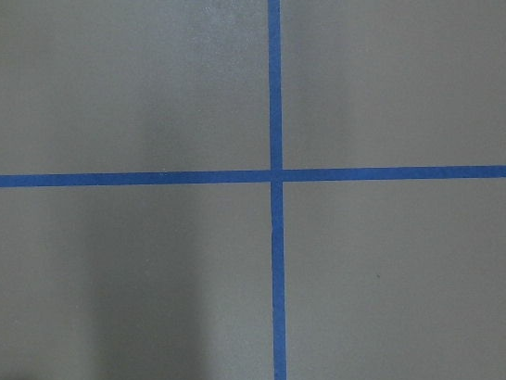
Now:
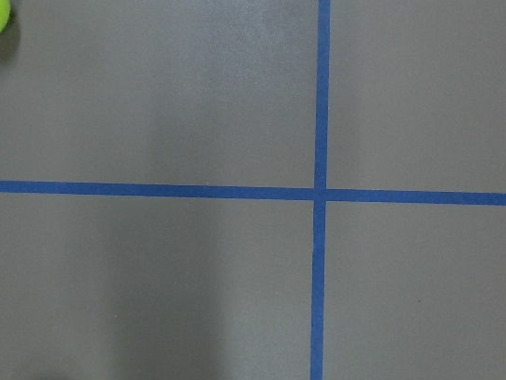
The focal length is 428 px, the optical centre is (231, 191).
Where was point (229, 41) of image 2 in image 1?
[179, 26]
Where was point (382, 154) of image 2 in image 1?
[336, 133]
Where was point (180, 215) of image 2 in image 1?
[137, 203]
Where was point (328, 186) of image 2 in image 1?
[284, 167]
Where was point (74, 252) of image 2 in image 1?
[33, 245]
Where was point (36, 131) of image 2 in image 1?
out of view
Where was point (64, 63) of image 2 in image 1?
[14, 55]
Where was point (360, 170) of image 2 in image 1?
[315, 149]
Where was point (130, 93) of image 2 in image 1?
[82, 82]
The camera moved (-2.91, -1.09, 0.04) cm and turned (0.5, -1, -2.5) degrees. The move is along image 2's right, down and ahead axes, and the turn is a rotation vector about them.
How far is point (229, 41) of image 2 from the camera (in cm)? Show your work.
Match in image 1: (179, 26)
Lens distortion: small
Corrected for the turn = (179, 26) rotated by (-0.5, 1, 2.5) degrees = (194, 29)
Shift in x = 194 - 229 = -35 px
Pixels from centre = 194 - 231 = -37 px
Depth = (focal length · move right - pixels from centre · move ahead) / shift = (428 · (-2.91) - (-37) · 0.04) / (-35) = (-1245.48 - (-1.48)) / (-35) = -1244 / (-35) = 35.5 cm
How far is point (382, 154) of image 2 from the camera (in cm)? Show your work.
Match in image 1: (336, 133)
Lens distortion: small
Corrected for the turn = (336, 133) rotated by (-0.5, 1, 2.5) degrees = (346, 141)
Shift in x = 346 - 382 = -36 px
Pixels from centre = 346 - 231 = 115 px
Depth = (focal length · move right - pixels from centre · move ahead) / shift = (428 · (-2.91) - 115 · 0.04) / (-36) = (-1245.48 - 4.6) / (-36) = -1250.08 / (-36) = 34.7 cm
